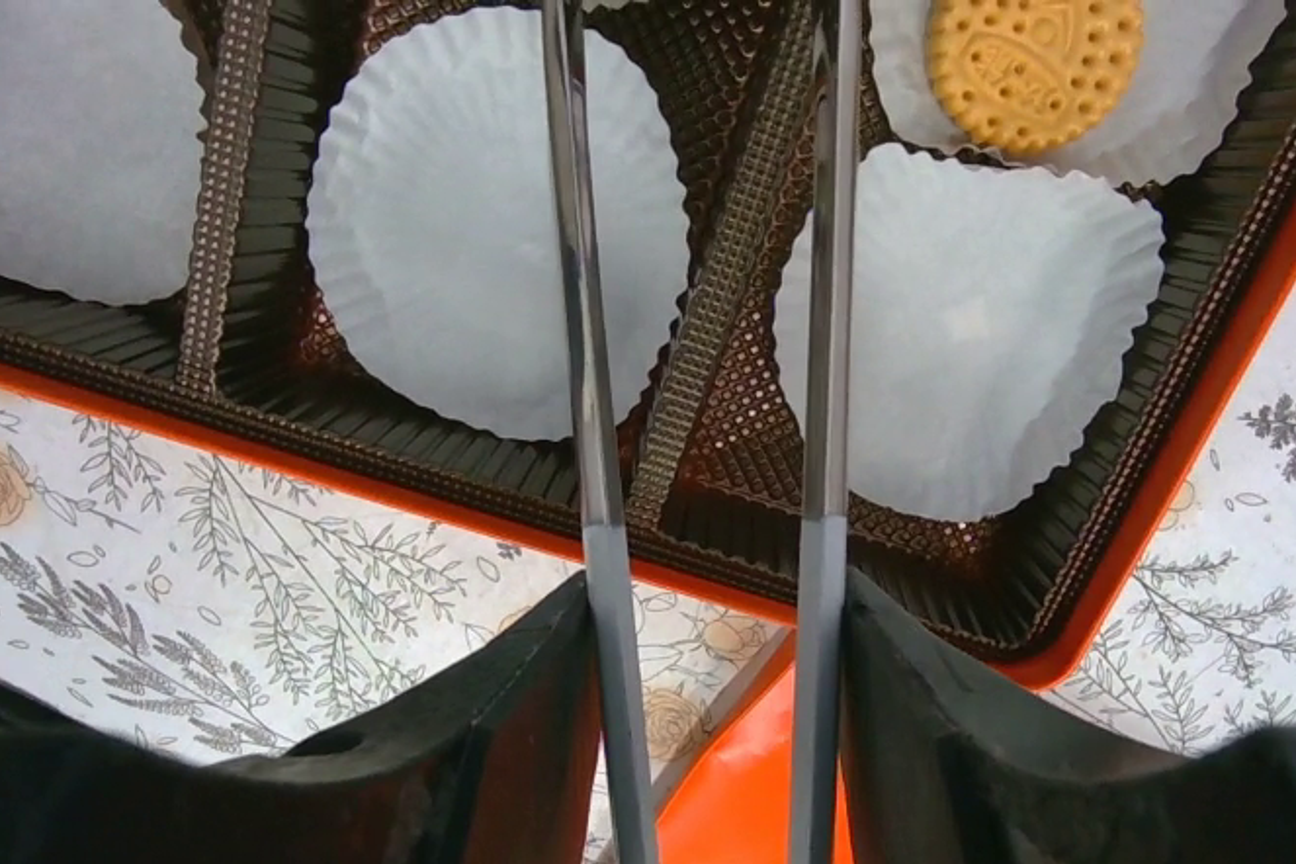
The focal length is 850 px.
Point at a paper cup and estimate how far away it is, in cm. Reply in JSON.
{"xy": [1003, 262], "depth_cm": 21.6}
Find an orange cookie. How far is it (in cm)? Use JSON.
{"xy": [1033, 59], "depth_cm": 19.2}
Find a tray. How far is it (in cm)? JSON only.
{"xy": [216, 366], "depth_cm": 18.6}
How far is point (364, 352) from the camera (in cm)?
21.2
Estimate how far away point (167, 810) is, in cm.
3.7
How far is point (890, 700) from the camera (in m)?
0.093
